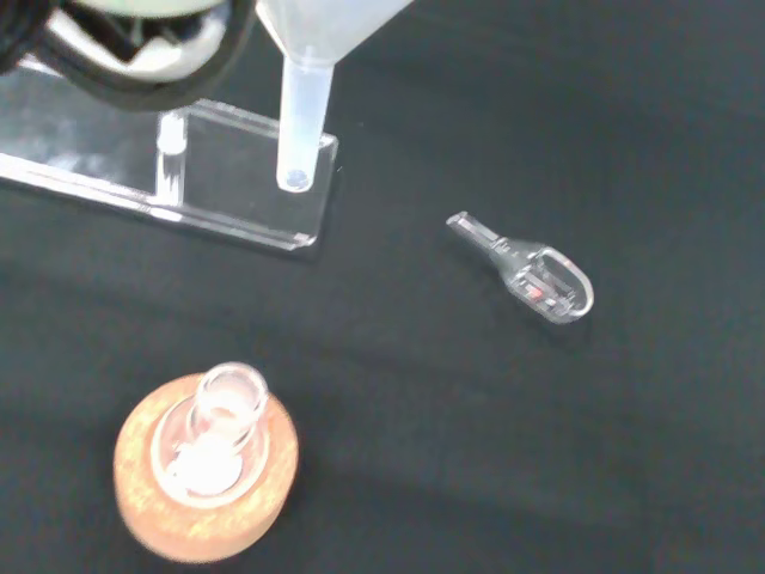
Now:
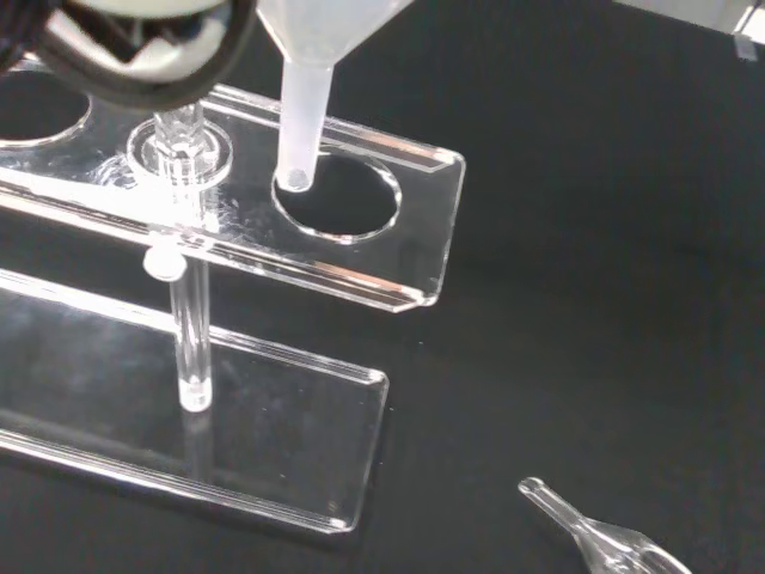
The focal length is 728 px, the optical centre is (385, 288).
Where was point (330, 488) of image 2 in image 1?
[293, 216]
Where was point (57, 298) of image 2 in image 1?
[37, 63]
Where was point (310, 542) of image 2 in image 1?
[277, 254]
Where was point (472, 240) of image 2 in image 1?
[403, 49]
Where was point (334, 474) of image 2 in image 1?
[295, 206]
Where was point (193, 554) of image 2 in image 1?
[181, 253]
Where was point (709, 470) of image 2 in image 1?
[597, 220]
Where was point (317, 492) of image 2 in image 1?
[282, 218]
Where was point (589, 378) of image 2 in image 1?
[503, 154]
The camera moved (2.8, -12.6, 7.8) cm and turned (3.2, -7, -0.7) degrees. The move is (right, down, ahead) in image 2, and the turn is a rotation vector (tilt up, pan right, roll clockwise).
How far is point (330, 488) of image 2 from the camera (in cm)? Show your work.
In image 1: (293, 216)
Lens distortion: small
Corrected for the turn = (293, 216) rotated by (-3.2, 7, 0.7) degrees = (383, 257)
Parallax in y = 257 − 488 = -231 px
Pixels from centre = 257 − 288 = -31 px
Depth = (focal length × move down − pixels from centre × move ahead) ÷ parallax = (728 × (-12.6) − (-31) × 7.8) ÷ (-231) = (-9172.8 − (-241.8)) ÷ (-231) = -8931 ÷ (-231) = 38.7 cm
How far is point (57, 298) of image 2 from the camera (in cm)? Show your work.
In image 1: (37, 63)
Lens distortion: small
Corrected for the turn = (37, 63) rotated by (-3.2, 7, 0.7) degrees = (147, 113)
Parallax in y = 113 − 298 = -185 px
Pixels from centre = 113 − 288 = -175 px
Depth = (focal length × move down − pixels from centre × move ahead) ÷ parallax = (728 × (-12.6) − (-175) × 7.8) ÷ (-185) = (-9172.8 − (-1365)) ÷ (-185) = -7807.8 ÷ (-185) = 42.2 cm
